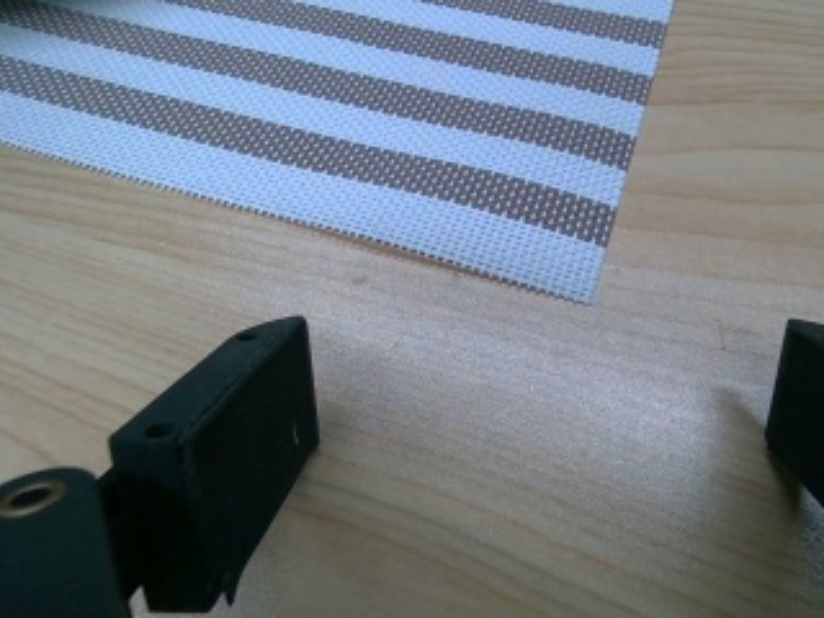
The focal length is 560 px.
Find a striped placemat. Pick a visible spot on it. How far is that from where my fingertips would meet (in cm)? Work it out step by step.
Where the fingertips would meet: at (537, 341), depth ≈ 11.2 cm
Striped placemat: at (415, 124), depth ≈ 13.7 cm
Ahead = object depth − fingertip depth = 13.7 − 11.2 = 2.5 cm
Right of the fingertips ≈ -2.8 cm
Down from the fingertips ≈ -5.1 cm
Total distance = √(ahead² + right² + down²) = √(2.5² + (-2.8)² + (-5.1)²) = 6.3 cm
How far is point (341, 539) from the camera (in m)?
0.09
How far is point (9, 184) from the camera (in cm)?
12.8
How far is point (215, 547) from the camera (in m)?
0.06
